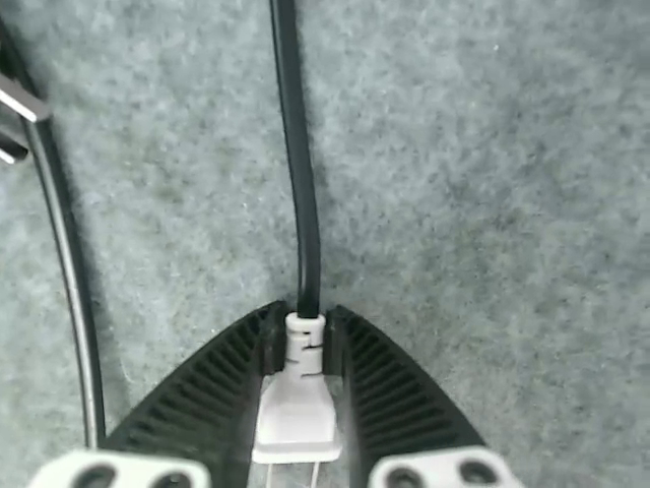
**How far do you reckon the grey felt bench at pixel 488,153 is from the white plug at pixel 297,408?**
I'd say 8.3 cm.

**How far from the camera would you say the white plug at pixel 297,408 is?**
The white plug at pixel 297,408 sits about 11.9 cm away.

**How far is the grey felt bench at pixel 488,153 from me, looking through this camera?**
12.0 cm.

